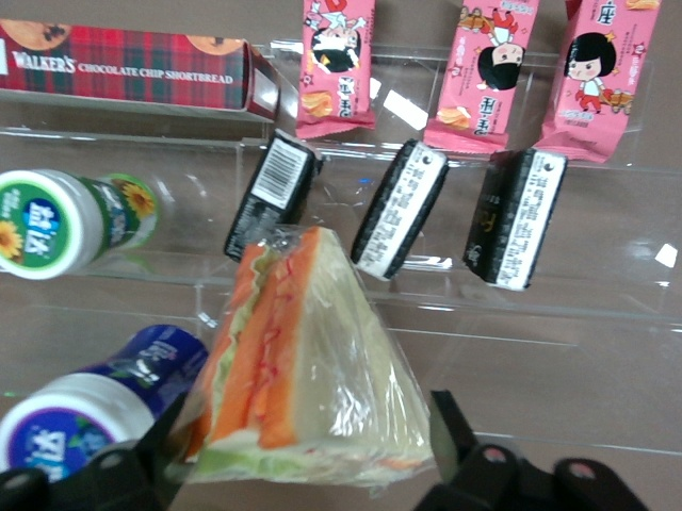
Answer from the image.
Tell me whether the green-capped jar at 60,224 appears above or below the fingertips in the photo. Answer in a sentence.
In the photo, the green-capped jar at 60,224 is above the fingertips.

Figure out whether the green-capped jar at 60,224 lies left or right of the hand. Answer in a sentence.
To center on the green-capped jar at 60,224, the arm must translate left.

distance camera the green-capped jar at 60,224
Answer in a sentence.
Relative to the camera, the green-capped jar at 60,224 sits at a depth of 7.8 in.

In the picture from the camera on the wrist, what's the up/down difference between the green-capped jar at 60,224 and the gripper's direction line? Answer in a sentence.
To bring the jaws onto the green-capped jar at 60,224 vertically in the wrist view, the gripper should travel 2.5 in up.

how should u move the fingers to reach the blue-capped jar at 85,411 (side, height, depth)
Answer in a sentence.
Reaching the blue-capped jar at 85,411 means the fingers travel 3.3 in left, 0.1 in down and 0.4 in back.

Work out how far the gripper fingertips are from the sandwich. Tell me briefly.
Straight-line range from the fingertips to the sandwich: 0.9 in.

